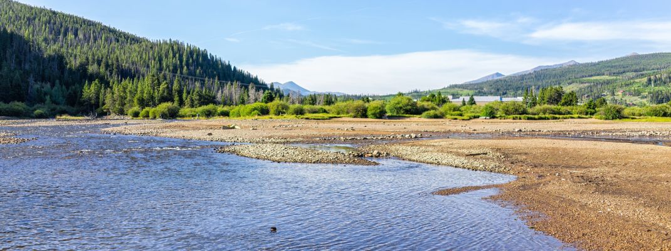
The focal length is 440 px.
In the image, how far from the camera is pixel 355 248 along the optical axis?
38.4ft

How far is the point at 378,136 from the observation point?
5250 centimetres

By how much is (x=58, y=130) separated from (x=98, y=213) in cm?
5775

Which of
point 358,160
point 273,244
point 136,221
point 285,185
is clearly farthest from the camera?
point 358,160

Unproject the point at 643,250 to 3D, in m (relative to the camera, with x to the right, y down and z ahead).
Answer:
(7.81, 3.15, 11.21)

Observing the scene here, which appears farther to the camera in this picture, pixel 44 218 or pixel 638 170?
pixel 638 170

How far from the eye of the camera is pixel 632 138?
1987 inches

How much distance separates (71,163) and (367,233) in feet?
75.2

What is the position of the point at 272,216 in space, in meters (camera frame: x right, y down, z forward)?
(-2.15, 3.09, 15.12)

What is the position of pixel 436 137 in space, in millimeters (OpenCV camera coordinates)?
(11794, 1433, 51875)

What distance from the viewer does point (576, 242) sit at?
12055mm

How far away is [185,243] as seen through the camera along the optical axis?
1202 cm

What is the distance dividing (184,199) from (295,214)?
5.32 m

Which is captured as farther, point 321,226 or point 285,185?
point 285,185

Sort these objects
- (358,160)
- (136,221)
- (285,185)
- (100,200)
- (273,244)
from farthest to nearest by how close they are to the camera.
(358,160), (285,185), (100,200), (136,221), (273,244)

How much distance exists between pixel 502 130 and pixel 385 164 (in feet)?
143

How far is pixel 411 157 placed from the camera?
104ft

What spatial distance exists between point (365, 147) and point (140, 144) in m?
21.8

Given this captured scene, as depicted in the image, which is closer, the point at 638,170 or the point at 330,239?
the point at 330,239

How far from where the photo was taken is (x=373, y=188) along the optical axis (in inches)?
798

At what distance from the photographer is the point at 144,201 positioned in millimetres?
17219

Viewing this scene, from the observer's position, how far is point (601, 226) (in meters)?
13.4

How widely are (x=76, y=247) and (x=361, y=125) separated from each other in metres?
69.1
